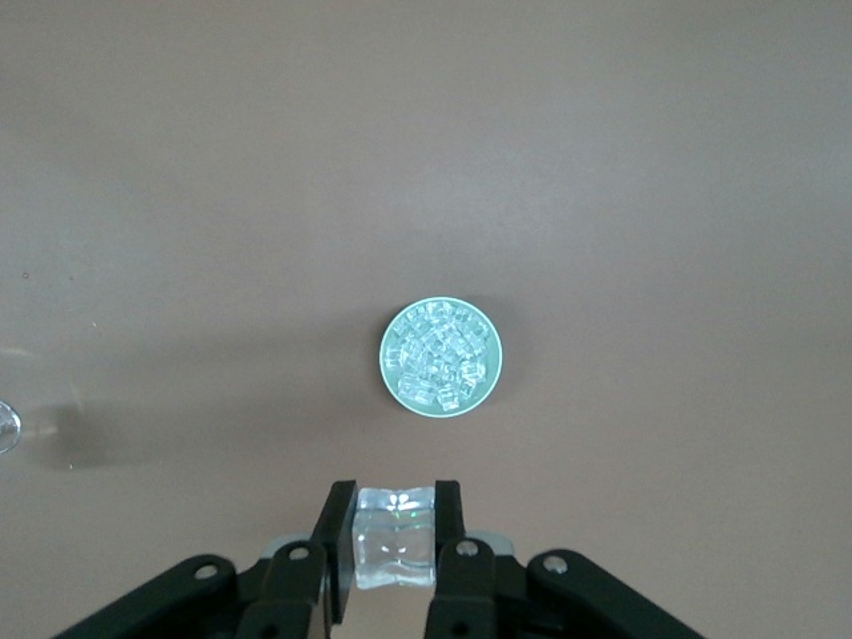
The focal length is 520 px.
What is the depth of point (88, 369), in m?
0.61
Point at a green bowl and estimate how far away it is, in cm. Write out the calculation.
Pixel: (392, 340)
Endpoints: (380, 357), (501, 357)
Size in pixels = 501 - 380 = 121 px
Real size: about 13.6 cm
Depth = focal length * real size / size in pixels = 520 * 13.6 / 121 = 58.4 cm
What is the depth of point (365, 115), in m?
0.58
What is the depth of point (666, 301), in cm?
61.7
